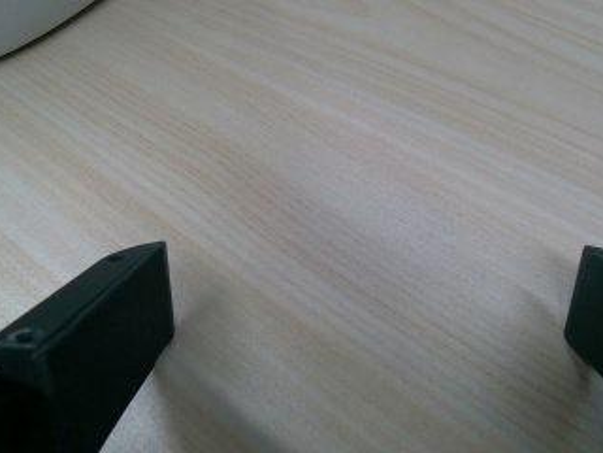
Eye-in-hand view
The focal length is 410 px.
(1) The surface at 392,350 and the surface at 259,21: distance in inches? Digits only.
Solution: 4.8
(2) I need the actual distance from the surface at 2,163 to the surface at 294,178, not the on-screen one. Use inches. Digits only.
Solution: 3.4
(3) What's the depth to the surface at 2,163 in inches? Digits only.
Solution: 4.9
